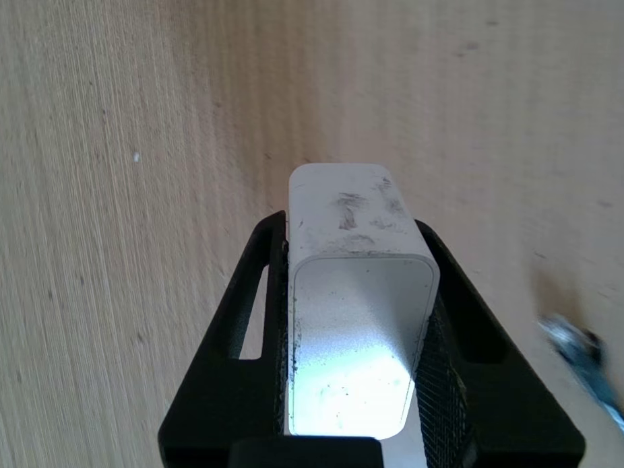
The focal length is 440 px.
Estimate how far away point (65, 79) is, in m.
0.154
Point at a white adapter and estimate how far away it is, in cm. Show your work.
Location: (356, 269)
Edge pixels: (288, 301), (434, 302)
Span in the image = sqrt((434 - 288)**2 + (302 - 301)**2) = 146 px
Real span ~ 3.1 cm
Distance = focal length * real span / span in the image = 440 * 3.1 / 146 = 9.3 cm
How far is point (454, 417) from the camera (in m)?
0.077
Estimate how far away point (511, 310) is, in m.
0.184
